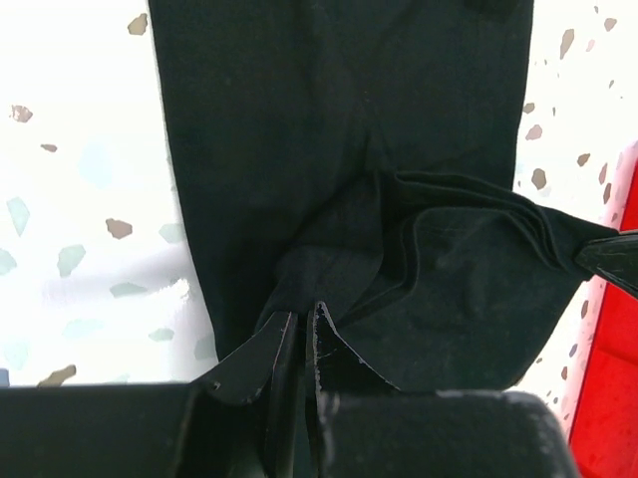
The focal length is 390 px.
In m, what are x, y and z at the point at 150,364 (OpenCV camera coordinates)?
(-0.086, 0.060, 0.190)

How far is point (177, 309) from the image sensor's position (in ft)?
0.624

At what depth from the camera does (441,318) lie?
0.243m

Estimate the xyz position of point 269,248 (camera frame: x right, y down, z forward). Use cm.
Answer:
(-2.9, 0.3, 20.1)

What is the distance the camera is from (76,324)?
0.557 feet

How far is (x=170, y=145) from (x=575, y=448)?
521mm

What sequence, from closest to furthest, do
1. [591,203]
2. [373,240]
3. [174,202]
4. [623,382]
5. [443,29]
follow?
[174,202]
[373,240]
[443,29]
[591,203]
[623,382]

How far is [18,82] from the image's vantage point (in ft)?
0.468

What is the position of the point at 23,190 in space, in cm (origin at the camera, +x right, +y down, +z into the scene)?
(-11.8, -2.0, 15.0)

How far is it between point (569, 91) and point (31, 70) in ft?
1.138

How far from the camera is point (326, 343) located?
0.097 meters

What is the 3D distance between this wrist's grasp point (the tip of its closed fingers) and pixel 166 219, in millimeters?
80

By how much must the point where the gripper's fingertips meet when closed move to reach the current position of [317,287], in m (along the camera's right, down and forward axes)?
(0.005, -0.004, 0.027)

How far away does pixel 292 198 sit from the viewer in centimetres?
20.1

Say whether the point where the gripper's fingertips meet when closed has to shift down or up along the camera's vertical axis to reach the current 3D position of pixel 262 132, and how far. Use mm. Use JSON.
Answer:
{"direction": "up", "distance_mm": 77}

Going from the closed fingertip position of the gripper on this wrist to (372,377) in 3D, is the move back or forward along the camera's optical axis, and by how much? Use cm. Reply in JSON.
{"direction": "back", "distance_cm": 7.2}

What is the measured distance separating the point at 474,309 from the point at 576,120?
195mm

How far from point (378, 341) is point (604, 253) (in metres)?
0.133

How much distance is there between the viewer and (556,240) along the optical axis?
8.72 inches

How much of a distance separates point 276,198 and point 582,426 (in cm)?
45.1

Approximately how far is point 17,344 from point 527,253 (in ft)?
0.856

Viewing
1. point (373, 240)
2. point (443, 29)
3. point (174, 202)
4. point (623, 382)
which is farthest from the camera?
point (623, 382)

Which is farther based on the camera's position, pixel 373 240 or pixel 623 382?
pixel 623 382

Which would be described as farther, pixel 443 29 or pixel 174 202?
pixel 443 29

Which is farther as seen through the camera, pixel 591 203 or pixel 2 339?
pixel 591 203

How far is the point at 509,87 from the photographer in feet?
0.833

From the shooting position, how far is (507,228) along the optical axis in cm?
22.4
